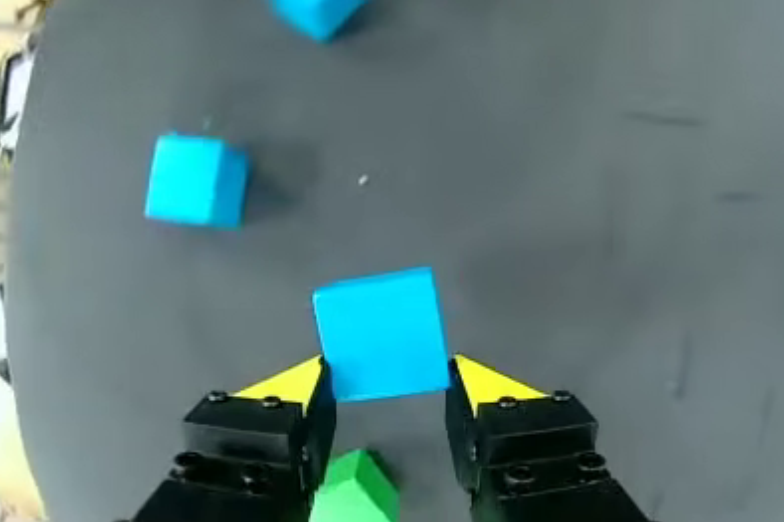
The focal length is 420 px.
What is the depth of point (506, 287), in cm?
16.7
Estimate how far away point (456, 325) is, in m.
0.165
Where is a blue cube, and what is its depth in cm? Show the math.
Location: (381, 331)
Edges: (321, 347), (440, 326)
Span in pixels = sqrt((440 - 321)**2 + (347 - 326)**2) = 121 px
Real span ~ 3.1 cm
Distance from the camera = focal length * real span / span in pixels = 420 * 3.1 / 121 = 10.8 cm
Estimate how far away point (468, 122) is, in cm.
17.3
